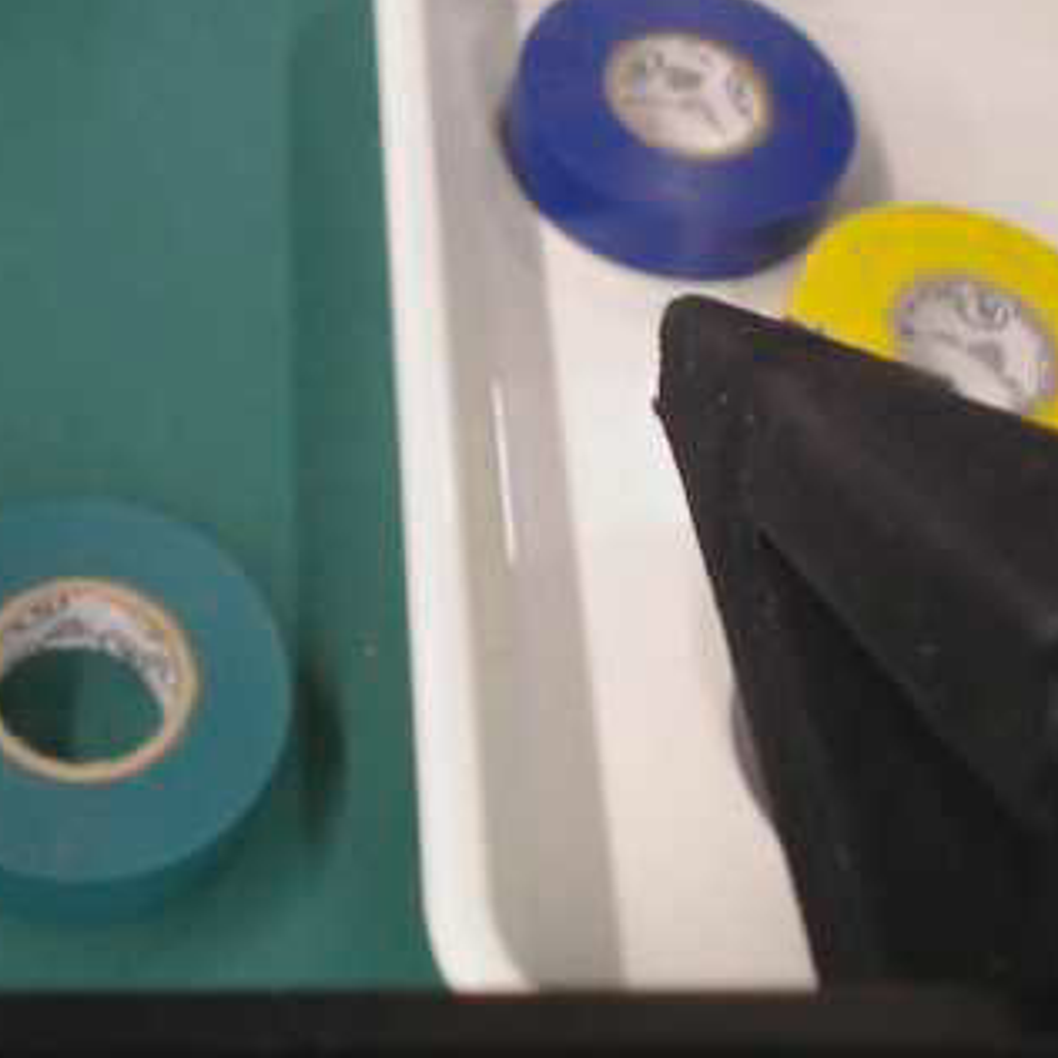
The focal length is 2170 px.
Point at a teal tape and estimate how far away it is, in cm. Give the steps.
Location: (61, 574)
Edge pixels: (80, 503), (80, 915)
Size in the image = 915 - 503 = 412 px
Physical size: about 7.2 cm
Distance = focal length * physical size / size in the image = 2170 * 7.2 / 412 = 37.9 cm
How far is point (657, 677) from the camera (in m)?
0.394
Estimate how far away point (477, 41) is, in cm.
48.8
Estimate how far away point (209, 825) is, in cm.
34.9
